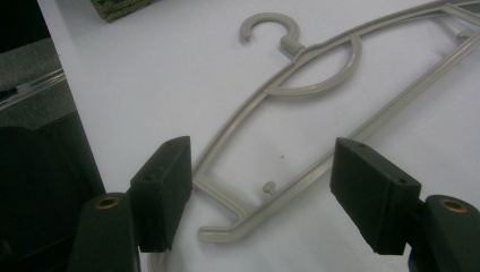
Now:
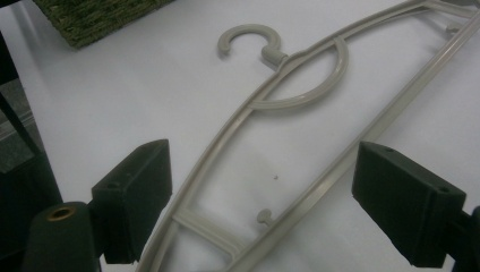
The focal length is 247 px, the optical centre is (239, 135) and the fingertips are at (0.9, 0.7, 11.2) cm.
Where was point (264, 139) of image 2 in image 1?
[275, 122]
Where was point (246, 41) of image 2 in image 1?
[267, 28]
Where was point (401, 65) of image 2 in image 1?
[410, 65]
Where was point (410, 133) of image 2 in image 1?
[408, 129]
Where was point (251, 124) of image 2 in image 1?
[265, 107]
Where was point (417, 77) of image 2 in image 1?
[422, 78]
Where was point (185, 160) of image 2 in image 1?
[202, 131]
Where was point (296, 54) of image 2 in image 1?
[312, 47]
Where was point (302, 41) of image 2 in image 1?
[321, 33]
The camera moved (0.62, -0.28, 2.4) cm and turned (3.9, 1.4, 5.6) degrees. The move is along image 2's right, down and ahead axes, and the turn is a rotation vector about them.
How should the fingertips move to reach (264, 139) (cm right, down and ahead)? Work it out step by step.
Same point in image 1: (275, 122)
Lens distortion: small
With the camera's turn undone = (275, 122) rotated by (-3.9, -1.4, -5.6) degrees = (268, 136)
Disparity in x = 268 − 264 = 4 px, too small to triangulate
Estimated depth ≈ 19.9 cm
Right of the camera = (x − centre x) × depth / focal length = (264 − 239) × 19.9 / 247 = 2.0 cm
Down from the camera = (y − centre y) × depth / focal length = (139 − 135) × 19.9 / 247 = 0.3 cm
From the fingertips = (right, down, depth) − fingertips = (2.0, 0.3, 19.9) − (0.9, 0.7, 11.2) = (1.1, -0.4, 8.7) cm
Between the fingers? no
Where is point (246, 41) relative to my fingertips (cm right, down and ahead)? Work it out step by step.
Same point in image 1: (267, 28)
Lens distortion: small
With the camera's turn undone = (267, 28) rotated by (-3.9, -1.4, -5.6) degrees = (251, 46)
Disparity in x = 251 − 246 = 5 px, too small to triangulate
Estimated depth ≈ 26.6 cm
Right of the camera = (x − centre x) × depth / focal length = (246 − 239) × 26.6 / 247 = 0.8 cm
Down from the camera = (y − centre y) × depth / focal length = (41 − 135) × 26.6 / 247 = -10.1 cm
From the fingertips = (right, down, depth) − fingertips = (0.8, -10.1, 26.6) − (0.9, 0.7, 11.2) = (-0.1, -10.8, 15.4) cm
Between the fingers? no
